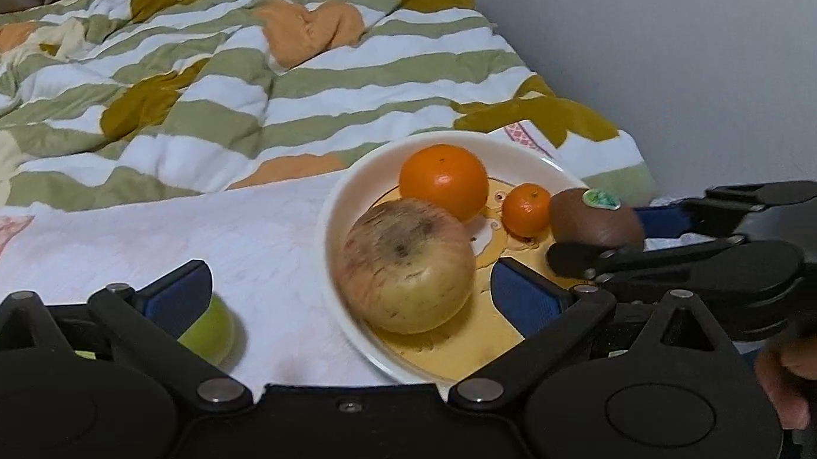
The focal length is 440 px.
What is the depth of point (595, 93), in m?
0.817
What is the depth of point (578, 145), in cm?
49.6
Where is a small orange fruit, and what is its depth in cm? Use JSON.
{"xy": [447, 177], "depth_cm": 27.2}
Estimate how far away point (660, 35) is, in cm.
61.2
